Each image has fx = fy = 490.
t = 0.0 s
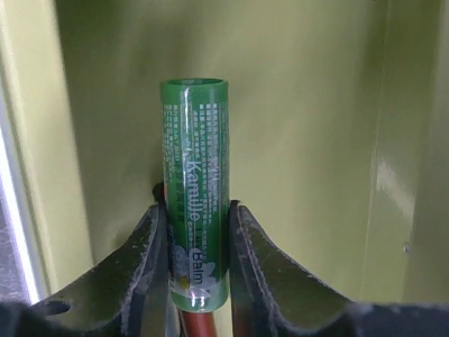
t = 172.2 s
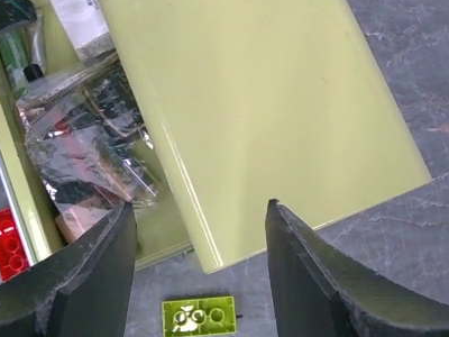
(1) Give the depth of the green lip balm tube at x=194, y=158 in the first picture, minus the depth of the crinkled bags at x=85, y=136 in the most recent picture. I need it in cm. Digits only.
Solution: -24.1
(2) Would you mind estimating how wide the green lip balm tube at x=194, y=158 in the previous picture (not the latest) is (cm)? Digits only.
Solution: 1.7
